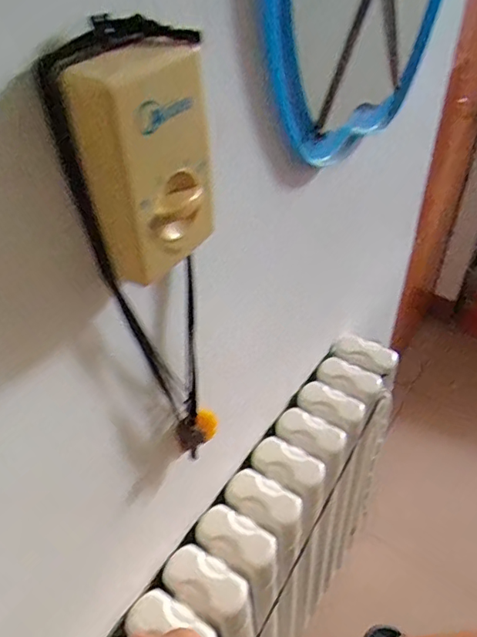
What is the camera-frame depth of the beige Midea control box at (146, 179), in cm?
28.0
